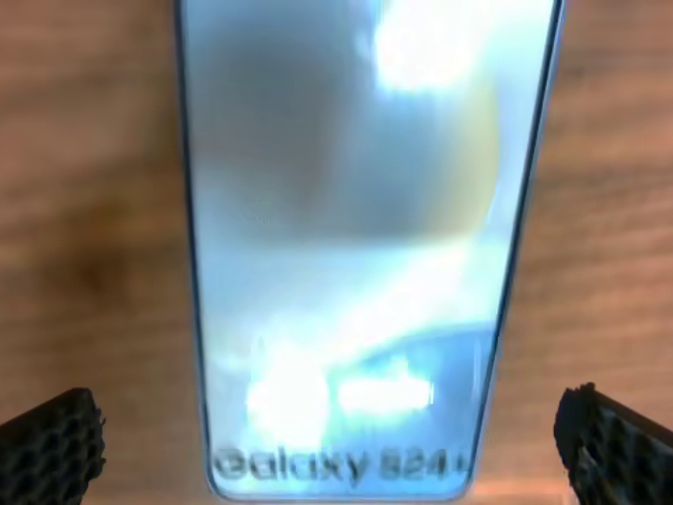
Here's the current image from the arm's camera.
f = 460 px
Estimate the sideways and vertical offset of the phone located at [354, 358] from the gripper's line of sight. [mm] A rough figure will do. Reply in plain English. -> Before approaching the phone located at [354, 358], the arm must first move 9 mm to the right and 2 mm up.
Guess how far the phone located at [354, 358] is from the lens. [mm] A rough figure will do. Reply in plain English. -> Looking through the camera, the phone located at [354, 358] is about 109 mm away.
